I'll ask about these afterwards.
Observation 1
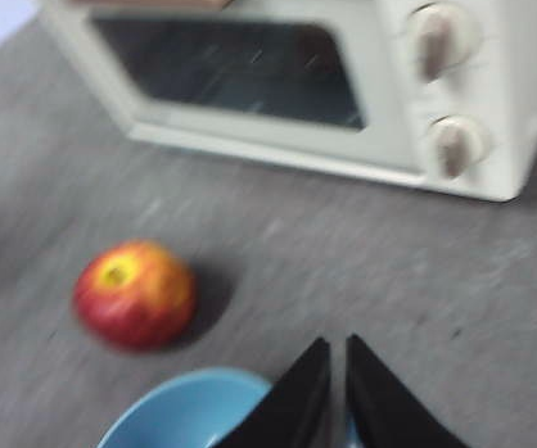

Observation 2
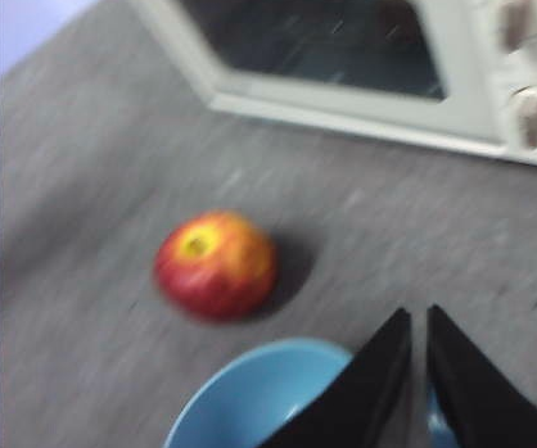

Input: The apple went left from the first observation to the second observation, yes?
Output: no
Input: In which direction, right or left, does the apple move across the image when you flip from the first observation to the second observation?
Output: right
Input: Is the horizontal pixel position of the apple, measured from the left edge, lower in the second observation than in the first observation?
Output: no
